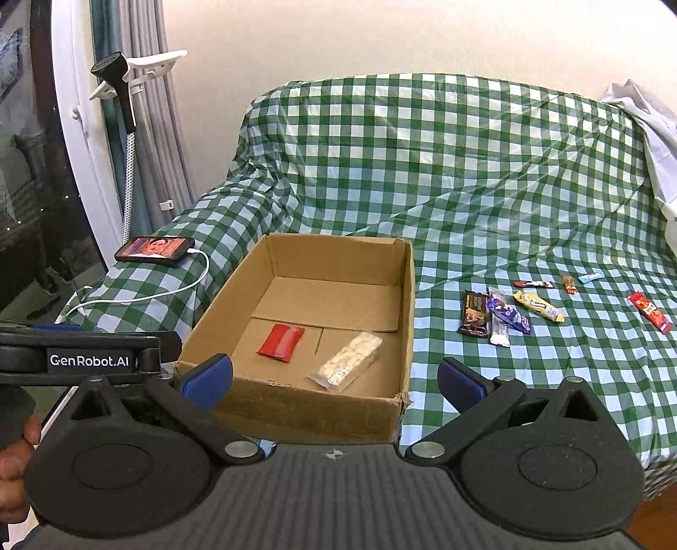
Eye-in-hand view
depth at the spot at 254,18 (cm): 74.4
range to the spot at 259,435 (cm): 38.9
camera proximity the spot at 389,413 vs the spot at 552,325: spot at 389,413
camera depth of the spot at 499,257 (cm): 67.5
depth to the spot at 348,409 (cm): 31.0
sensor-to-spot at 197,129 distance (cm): 101.6
